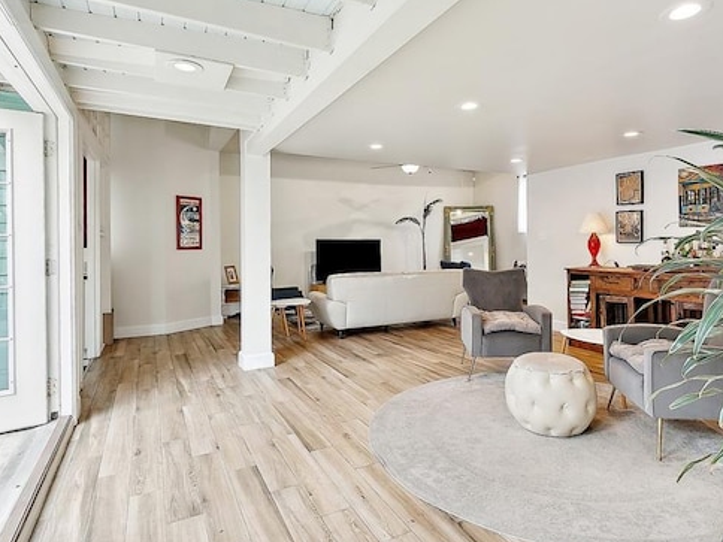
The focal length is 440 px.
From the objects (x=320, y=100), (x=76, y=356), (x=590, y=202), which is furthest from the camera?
(x=590, y=202)

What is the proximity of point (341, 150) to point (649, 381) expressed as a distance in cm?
364

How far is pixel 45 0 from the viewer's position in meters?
2.16

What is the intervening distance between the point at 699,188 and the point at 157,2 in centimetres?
492

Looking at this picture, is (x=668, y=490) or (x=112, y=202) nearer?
(x=668, y=490)

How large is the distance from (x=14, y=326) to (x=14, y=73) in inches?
59.5

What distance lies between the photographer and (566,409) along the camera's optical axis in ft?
8.46

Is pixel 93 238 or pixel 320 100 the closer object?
pixel 320 100

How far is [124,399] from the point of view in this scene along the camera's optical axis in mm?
3546

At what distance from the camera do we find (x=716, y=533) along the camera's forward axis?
5.77ft

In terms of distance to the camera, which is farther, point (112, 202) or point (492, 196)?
point (492, 196)

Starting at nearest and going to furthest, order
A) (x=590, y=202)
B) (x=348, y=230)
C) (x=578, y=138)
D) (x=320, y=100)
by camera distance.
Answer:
(x=320, y=100), (x=578, y=138), (x=590, y=202), (x=348, y=230)

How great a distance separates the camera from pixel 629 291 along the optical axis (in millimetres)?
4454

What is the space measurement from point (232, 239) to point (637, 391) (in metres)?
6.00

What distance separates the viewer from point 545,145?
445cm

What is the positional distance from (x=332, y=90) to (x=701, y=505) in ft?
9.16

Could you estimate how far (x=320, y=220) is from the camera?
778 centimetres

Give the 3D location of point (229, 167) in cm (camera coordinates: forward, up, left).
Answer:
(700, 163, 205)

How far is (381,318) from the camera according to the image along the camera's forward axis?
563 cm

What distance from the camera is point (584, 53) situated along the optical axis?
2.23 meters

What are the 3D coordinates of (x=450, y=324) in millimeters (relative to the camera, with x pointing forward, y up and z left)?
(6261, -763, -1293)

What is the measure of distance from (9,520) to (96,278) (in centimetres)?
312

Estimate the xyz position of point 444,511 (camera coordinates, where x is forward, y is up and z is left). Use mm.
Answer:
(2003, -1081, -381)
